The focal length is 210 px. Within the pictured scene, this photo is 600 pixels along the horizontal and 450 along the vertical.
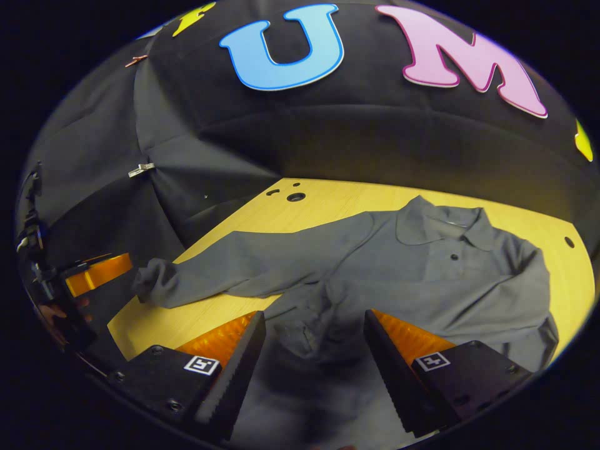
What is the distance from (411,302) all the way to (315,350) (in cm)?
13.8

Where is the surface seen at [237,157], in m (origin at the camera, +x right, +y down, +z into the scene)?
(-0.209, -0.257, 0.613)

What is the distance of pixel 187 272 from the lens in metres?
0.342

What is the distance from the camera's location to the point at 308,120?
16.91 inches

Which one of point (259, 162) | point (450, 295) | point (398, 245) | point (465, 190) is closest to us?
point (450, 295)

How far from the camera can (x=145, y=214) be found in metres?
0.630

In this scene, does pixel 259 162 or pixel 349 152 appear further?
pixel 259 162

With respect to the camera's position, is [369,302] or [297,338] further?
[369,302]

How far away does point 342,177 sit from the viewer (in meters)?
0.562

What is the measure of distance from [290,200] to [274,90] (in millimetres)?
336

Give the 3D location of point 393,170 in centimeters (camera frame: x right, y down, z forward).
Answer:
(24.1, -16.4, 46.4)

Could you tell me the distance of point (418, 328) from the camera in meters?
0.095

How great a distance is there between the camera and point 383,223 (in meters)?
0.382

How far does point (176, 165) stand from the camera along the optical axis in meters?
0.565

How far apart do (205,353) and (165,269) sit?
0.321 metres

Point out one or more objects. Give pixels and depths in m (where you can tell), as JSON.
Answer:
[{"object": "pale yellow wooden tabletop", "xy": [541, 228]}, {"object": "dark grey long-sleeved collared shirt", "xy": [429, 275], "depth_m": 0.252}]

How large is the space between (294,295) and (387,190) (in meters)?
0.401

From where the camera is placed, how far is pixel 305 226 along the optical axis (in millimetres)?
433
